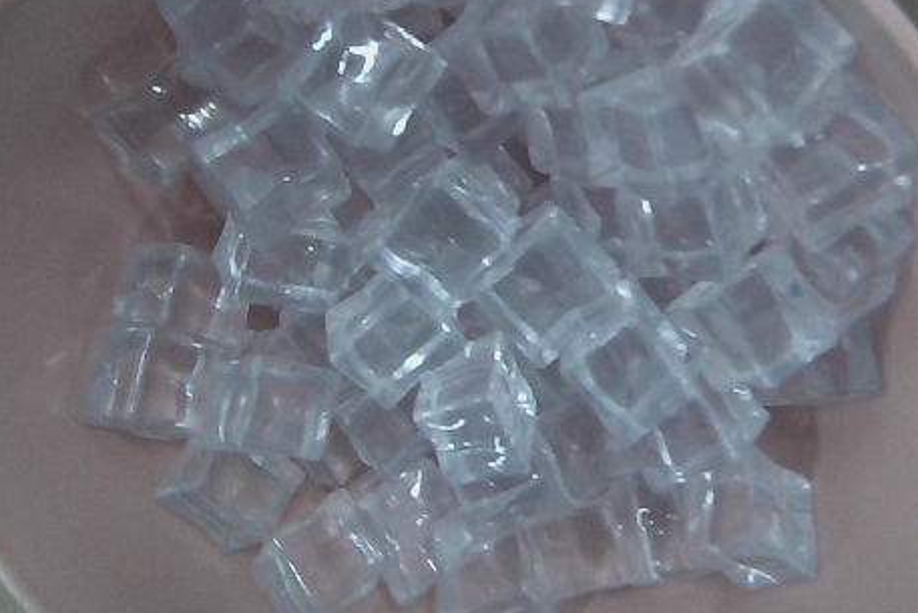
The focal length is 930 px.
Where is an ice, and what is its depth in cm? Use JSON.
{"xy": [236, 495], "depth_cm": 21.8}
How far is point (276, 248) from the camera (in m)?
0.21
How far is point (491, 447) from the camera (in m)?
0.21
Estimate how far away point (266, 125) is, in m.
0.19
